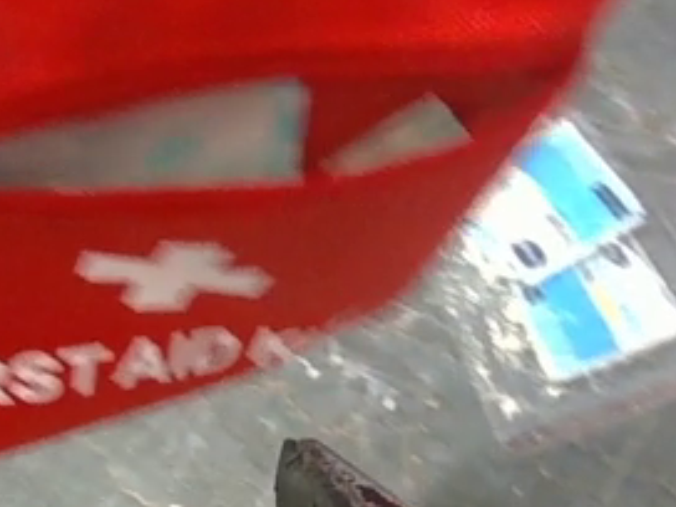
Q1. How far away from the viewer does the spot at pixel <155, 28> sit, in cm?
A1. 17.0

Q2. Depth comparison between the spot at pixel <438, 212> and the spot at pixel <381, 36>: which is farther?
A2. spot at pixel <438, 212>

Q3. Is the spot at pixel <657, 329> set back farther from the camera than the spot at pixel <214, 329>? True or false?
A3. true

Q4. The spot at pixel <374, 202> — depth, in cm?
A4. 22.3

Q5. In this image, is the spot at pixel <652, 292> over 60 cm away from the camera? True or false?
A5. false

